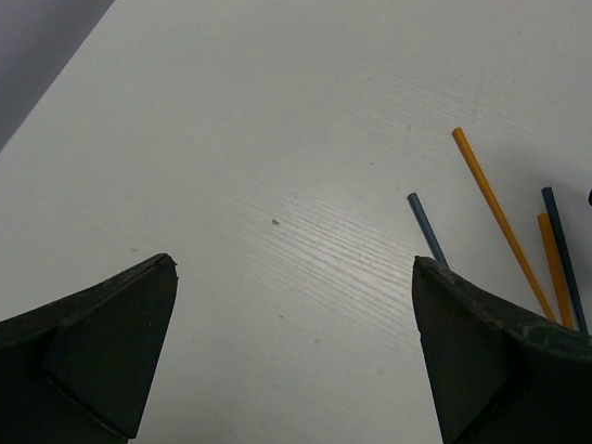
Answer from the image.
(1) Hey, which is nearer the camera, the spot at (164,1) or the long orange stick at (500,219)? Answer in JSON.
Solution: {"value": "long orange stick at (500,219)"}
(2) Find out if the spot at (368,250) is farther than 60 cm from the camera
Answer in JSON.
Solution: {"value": false}
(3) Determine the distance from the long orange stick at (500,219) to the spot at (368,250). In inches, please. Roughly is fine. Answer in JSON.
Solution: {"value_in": 5}
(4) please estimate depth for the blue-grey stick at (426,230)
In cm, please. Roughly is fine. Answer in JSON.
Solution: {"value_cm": 36}
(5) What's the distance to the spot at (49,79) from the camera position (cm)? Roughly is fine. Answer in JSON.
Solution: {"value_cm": 42}
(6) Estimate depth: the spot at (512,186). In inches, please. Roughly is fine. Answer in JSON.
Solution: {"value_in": 15}
